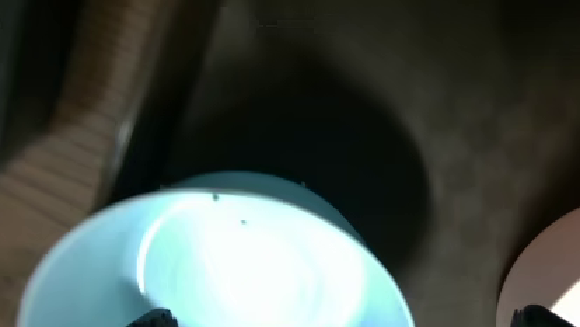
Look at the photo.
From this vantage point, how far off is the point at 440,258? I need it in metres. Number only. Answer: 0.176
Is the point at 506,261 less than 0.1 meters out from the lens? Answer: no
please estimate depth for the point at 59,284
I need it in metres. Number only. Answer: 0.145
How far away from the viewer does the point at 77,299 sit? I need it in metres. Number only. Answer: 0.157
